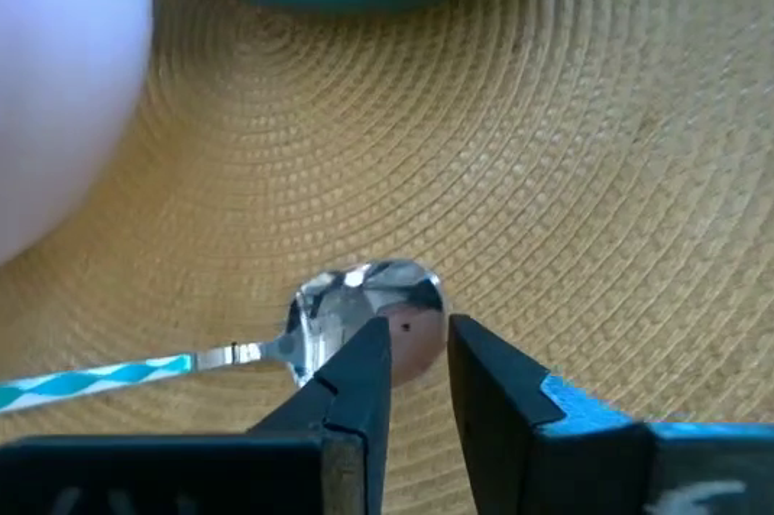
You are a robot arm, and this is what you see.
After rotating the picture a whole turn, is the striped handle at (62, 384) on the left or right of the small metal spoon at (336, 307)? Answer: left
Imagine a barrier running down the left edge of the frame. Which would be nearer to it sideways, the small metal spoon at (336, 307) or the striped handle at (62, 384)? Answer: the striped handle
